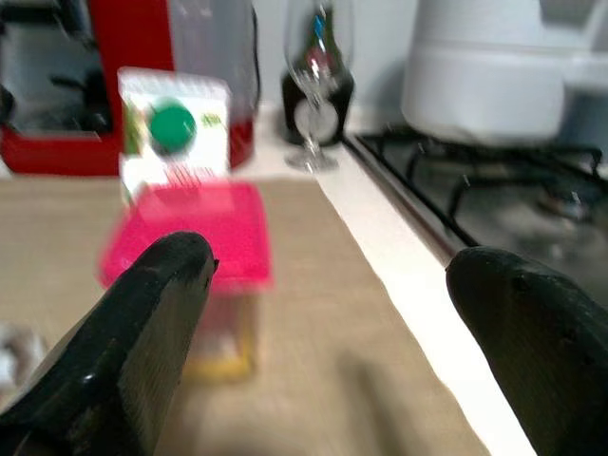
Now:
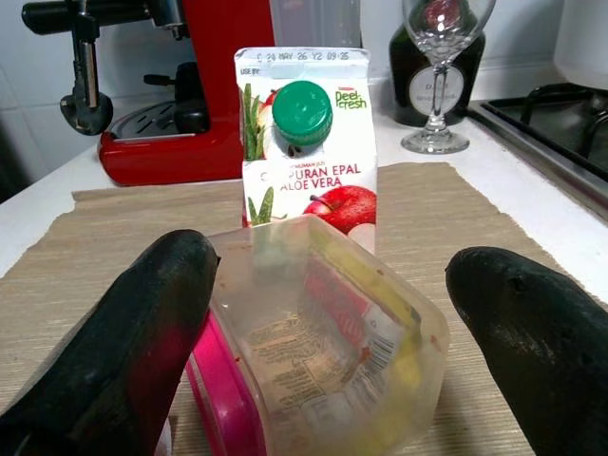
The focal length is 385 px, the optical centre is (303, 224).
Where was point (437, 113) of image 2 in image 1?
[312, 138]
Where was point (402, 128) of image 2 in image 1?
[289, 147]
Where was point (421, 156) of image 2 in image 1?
[297, 171]
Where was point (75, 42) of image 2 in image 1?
out of view
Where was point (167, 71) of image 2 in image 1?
[76, 77]
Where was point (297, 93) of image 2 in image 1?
[170, 110]
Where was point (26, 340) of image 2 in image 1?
out of view
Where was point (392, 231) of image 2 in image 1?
hidden
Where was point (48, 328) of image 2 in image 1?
out of view
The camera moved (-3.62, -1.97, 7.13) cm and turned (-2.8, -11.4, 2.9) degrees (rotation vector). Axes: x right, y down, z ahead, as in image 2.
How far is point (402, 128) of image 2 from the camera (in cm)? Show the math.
Match in image 1: (289, 147)
Lens distortion: small
With the camera's turn undone = (289, 147) rotated by (2.8, 11.4, -2.9) degrees = (362, 125)
Parallax in x = 362 − 402 = -40 px
Pixels from centre = 362 − 303 = 59 px
Depth = (focal length × move right − pixels from centre × move ahead) / parallax = (385 × (-3.62) − 59 × 7.13) / (-40) = (-1393.7 − 420.67) / (-40) = -1814.37 / (-40) = 45.4 cm
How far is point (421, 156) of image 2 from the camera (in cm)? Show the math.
Match in image 1: (297, 171)
Lens distortion: small
With the camera's turn undone = (297, 171) rotated by (2.8, 11.4, -2.9) degrees = (371, 149)
Parallax in x = 371 − 421 = -50 px
Pixels from centre = 371 − 303 = 68 px
Depth = (focal length × move right − pixels from centre × move ahead) / parallax = (385 × (-3.62) − 68 × 7.13) / (-50) = (-1393.7 − 484.84) / (-50) = -1878.54 / (-50) = 37.6 cm
